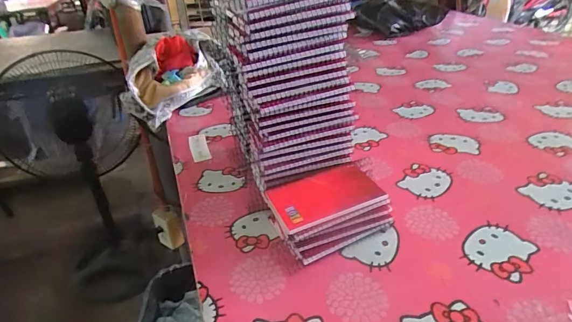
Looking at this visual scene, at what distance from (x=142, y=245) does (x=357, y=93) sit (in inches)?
48.32

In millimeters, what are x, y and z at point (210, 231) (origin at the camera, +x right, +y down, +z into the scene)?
(-103, 97, 525)

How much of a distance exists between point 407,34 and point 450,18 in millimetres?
339

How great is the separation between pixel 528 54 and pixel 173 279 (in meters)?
1.185

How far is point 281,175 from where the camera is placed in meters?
0.530

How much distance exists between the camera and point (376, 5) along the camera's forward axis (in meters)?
1.428

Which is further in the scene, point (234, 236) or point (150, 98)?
point (150, 98)

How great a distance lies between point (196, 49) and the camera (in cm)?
95.4

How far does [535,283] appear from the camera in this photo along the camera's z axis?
0.405 m

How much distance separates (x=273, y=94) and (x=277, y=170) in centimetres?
10.9

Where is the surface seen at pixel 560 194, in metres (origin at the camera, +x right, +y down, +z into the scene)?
(0.374, 0.046, 0.524)

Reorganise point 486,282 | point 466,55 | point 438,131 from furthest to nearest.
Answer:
point 466,55 > point 438,131 > point 486,282

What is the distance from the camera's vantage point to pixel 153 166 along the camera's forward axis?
116.2 cm

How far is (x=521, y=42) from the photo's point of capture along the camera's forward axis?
1157mm

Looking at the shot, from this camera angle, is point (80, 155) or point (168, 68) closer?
point (168, 68)

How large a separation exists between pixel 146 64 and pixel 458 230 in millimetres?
725

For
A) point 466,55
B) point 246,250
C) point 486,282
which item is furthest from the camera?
point 466,55

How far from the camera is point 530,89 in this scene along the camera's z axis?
0.847m

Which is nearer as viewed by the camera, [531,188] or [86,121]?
[531,188]

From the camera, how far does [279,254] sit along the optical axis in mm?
468

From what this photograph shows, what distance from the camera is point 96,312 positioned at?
159.0 cm

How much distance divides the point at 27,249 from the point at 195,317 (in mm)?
1144

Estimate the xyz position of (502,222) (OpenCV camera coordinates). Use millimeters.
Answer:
(274, 78, 486)
